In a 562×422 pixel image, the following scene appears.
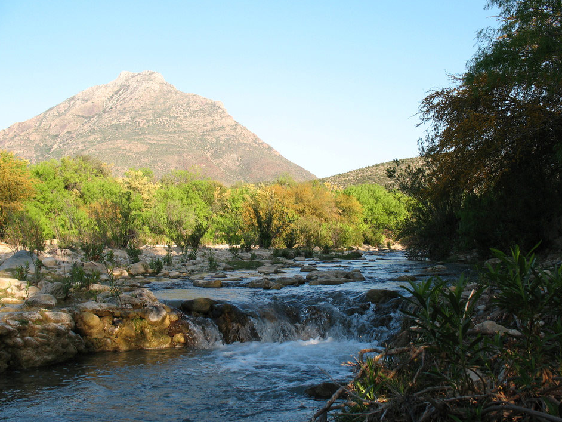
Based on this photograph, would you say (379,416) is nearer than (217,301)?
Yes

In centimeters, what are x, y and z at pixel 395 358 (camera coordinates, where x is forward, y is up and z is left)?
(355, -127, -98)

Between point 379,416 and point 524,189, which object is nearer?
point 379,416

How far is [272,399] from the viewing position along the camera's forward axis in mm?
4497

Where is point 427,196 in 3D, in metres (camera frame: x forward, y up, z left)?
(14.26, 0.49, -5.04)

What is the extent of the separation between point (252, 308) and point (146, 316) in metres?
1.97

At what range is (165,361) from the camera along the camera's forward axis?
5878 millimetres

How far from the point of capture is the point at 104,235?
16.4 metres

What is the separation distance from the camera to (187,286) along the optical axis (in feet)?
33.9

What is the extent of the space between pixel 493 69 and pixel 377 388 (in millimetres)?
10118

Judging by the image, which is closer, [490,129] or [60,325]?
[60,325]

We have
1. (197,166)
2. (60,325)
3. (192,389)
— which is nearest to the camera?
(192,389)

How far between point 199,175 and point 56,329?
4031 cm

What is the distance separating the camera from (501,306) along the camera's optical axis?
2.23m

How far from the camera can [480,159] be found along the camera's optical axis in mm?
12025

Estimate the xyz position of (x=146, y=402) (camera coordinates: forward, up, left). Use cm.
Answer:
(436, -200, 141)

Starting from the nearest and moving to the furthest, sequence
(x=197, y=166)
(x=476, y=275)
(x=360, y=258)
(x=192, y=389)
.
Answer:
(x=192, y=389) < (x=476, y=275) < (x=360, y=258) < (x=197, y=166)

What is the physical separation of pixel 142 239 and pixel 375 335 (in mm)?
17908

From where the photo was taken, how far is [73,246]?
15.7 metres

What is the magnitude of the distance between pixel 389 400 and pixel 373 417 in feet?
0.78

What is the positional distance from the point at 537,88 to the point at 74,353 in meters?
11.9

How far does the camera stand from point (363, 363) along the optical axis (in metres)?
2.68

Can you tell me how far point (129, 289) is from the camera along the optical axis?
8845 millimetres
